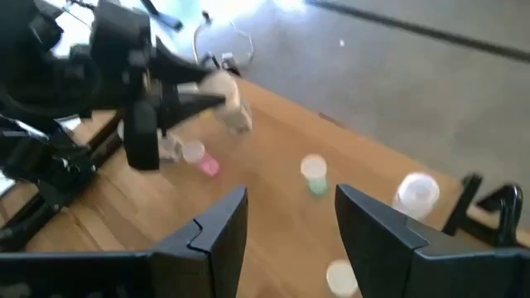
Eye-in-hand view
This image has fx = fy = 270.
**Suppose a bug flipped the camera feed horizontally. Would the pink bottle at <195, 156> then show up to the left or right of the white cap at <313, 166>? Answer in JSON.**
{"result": "right"}

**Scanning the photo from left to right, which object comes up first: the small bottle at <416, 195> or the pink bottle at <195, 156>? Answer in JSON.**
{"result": "the pink bottle"}

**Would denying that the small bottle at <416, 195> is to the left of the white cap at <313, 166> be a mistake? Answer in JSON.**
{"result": "no"}

